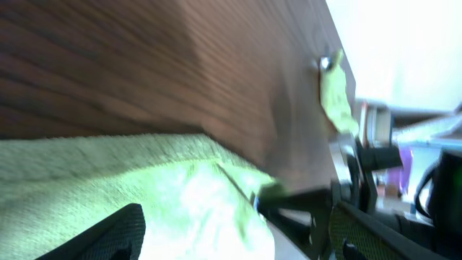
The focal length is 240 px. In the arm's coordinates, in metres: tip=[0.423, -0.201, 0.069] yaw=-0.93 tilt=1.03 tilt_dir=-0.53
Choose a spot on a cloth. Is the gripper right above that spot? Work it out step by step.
Cloth: at (73, 178)
Spot straight below the gripper: (121, 178)
Error right in the image ≈ -0.024 m
Error up in the image ≈ 0.007 m
Image right, in the arm's axes = (cos(yaw), sin(yaw)) = (cos(-0.93), sin(-0.93)) = (0.598, -0.802)
Image up, in the arm's axes = (-sin(yaw), cos(yaw)) = (0.802, 0.598)
Move = error right * image right + error up * image up = -0.024 * (0.598, -0.802) + 0.007 * (0.802, 0.598) = (-0.009, 0.023) m
Target = tip + move = (0.423, -0.201) + (-0.009, 0.023) = (0.414, -0.178) m
Distance to move = sqrt((-0.009)^2 + 0.023^2) = 0.025 m
Lined up (within 0.02 m)? 0.025 >= 0.02, so no
